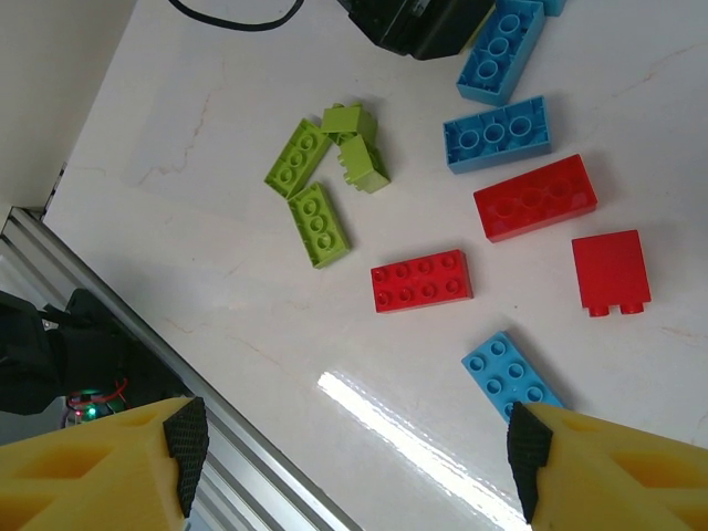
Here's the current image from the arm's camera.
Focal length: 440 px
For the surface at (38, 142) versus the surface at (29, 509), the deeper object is the surface at (38, 142).
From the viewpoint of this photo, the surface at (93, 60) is 58.6 centimetres away.
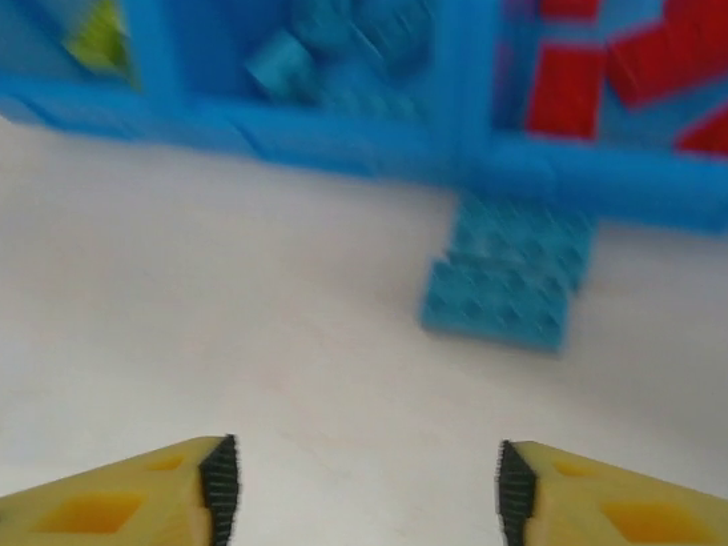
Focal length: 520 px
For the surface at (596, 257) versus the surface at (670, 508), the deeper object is the surface at (596, 257).
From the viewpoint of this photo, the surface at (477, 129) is 21.1 centimetres away.
